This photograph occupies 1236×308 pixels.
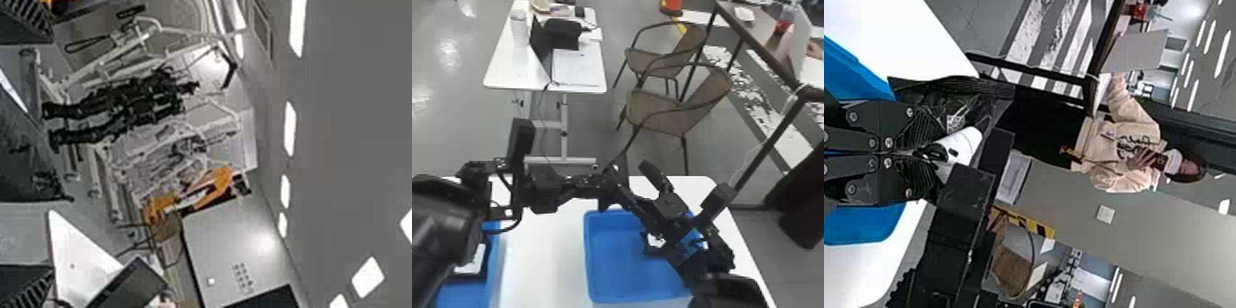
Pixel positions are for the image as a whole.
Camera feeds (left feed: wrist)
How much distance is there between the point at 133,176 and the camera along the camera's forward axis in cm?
562.5

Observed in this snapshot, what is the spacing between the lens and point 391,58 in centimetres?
293.7

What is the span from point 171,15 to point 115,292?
168.25 inches

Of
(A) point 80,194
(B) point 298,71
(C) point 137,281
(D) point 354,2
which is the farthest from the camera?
(B) point 298,71

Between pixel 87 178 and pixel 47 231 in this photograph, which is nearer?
pixel 47 231

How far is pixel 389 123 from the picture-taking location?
329.1cm

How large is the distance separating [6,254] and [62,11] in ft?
10.72

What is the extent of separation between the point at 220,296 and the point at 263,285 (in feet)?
3.07

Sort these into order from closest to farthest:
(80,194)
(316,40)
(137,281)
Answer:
(137,281), (80,194), (316,40)

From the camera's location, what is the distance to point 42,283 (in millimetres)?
158

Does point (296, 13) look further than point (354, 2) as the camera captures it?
Yes

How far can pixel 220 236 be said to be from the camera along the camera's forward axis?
327.01 inches

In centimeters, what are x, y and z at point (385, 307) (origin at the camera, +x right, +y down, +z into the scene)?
(215.9, 184.7, 476.0)

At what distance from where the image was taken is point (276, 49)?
540.3 cm

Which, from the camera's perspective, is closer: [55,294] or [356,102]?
[55,294]

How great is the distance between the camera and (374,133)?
357.9 centimetres

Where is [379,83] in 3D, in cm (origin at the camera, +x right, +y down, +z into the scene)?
(141.4, -56.8, 321.4)

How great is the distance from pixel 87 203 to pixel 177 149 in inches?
48.52

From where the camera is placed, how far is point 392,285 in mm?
4356

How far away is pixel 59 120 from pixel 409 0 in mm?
2915

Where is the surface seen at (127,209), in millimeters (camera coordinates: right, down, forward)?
(-1050, 744, 5286)

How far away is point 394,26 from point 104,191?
10.902ft

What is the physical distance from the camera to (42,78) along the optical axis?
333.6 cm
